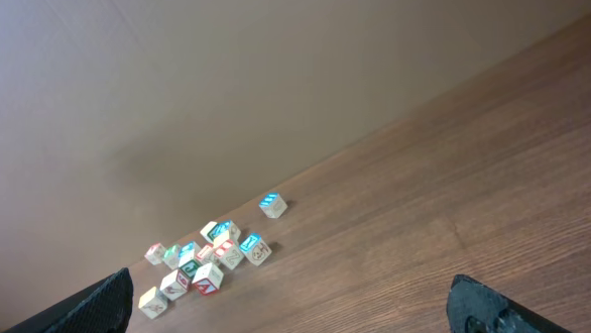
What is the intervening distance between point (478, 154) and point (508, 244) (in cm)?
14.9

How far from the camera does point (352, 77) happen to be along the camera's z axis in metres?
0.573

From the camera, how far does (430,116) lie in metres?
0.541

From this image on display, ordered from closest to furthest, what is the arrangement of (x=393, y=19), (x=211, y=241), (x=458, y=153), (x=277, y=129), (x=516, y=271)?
(x=516, y=271)
(x=458, y=153)
(x=393, y=19)
(x=211, y=241)
(x=277, y=129)

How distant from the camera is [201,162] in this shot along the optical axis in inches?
25.39

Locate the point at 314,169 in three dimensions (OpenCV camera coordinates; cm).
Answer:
(3.5, 0.5, 62.3)

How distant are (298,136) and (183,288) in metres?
0.327

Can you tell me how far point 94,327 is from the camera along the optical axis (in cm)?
7.6

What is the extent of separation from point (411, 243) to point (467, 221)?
58mm

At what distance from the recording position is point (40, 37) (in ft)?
1.782

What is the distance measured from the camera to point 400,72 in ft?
1.868

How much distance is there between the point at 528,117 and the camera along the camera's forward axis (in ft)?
1.316

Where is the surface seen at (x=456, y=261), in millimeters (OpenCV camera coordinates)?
(145, 86, 294)

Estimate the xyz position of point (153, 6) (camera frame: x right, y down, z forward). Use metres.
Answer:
(-0.229, -0.259, 0.524)

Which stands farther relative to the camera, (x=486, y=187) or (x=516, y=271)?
(x=486, y=187)

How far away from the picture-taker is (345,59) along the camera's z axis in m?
0.560

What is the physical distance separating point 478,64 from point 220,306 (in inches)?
22.23

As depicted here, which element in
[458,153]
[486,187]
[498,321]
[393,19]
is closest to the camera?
[498,321]

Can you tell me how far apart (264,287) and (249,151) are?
290 mm

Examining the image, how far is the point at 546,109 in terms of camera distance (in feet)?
1.298

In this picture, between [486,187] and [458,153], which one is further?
[458,153]

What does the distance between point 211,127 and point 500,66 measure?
513mm
